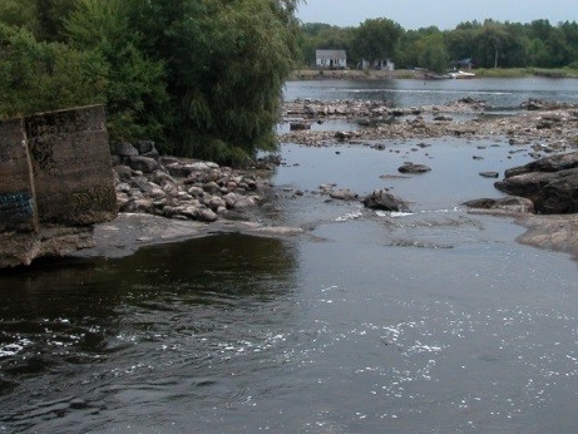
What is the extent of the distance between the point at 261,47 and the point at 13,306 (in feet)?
70.4

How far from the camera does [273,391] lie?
43.2 ft

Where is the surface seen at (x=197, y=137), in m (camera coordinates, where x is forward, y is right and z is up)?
(37.13, -3.95, 3.48)

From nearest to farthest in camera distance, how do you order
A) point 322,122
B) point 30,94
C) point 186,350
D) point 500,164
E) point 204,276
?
point 186,350, point 204,276, point 30,94, point 500,164, point 322,122

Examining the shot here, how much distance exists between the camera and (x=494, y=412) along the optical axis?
12.5m

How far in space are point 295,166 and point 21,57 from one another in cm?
1371

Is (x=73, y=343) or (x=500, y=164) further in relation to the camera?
(x=500, y=164)

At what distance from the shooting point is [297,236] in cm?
2427

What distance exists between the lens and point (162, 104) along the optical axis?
3648cm

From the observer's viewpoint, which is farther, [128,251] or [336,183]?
[336,183]

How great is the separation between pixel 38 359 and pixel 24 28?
2130cm

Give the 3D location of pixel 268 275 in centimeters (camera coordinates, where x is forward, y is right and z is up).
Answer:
(1983, -44, -131)

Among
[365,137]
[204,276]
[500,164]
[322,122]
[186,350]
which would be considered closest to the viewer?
[186,350]

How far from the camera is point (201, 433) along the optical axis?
11.9m

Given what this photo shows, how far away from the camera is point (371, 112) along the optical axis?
75.1 meters

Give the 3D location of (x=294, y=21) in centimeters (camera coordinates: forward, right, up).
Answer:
(4945, 28, 1149)

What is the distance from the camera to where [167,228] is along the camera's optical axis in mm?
24448

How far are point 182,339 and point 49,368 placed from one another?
7.59ft

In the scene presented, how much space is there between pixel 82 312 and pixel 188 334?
8.42 feet

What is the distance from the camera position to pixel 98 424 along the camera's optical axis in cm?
1219

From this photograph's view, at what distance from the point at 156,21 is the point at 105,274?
1941cm

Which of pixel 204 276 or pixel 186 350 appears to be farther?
pixel 204 276

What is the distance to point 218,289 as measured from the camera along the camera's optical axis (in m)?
18.6
